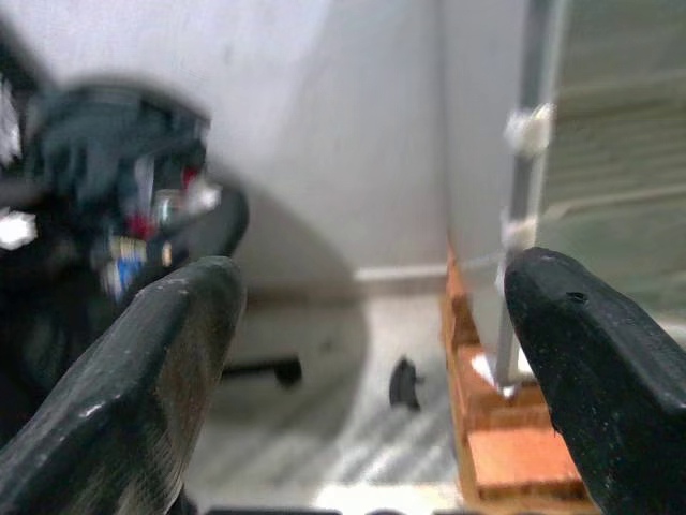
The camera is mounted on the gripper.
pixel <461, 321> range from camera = 90 centimeters.
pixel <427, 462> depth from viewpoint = 81 centimeters.
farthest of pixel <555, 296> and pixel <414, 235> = Pixel <414, 235>.
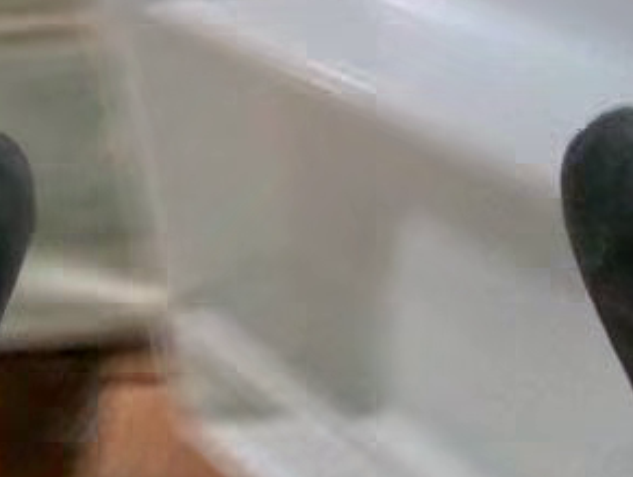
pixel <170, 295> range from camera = 53 centimeters.
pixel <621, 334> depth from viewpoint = 10 centimeters.
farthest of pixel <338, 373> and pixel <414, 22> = Pixel <338, 373>.
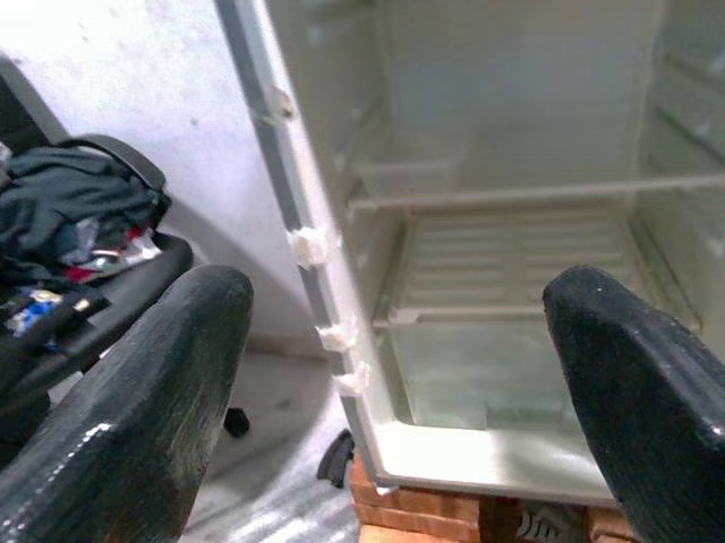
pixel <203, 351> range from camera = 7 centimeters.
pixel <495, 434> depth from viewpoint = 65 centimeters.
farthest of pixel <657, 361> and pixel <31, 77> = Pixel <31, 77>.
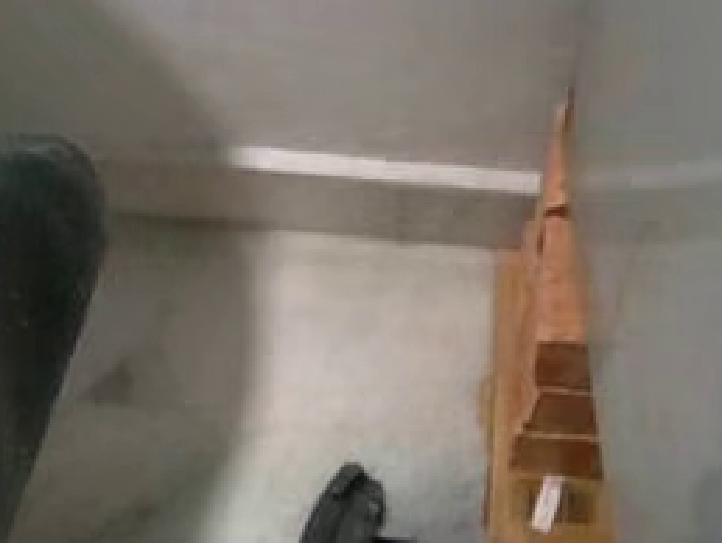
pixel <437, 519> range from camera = 83 centimeters.
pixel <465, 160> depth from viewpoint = 86 centimeters.
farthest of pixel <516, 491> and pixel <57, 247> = Pixel <516, 491>.
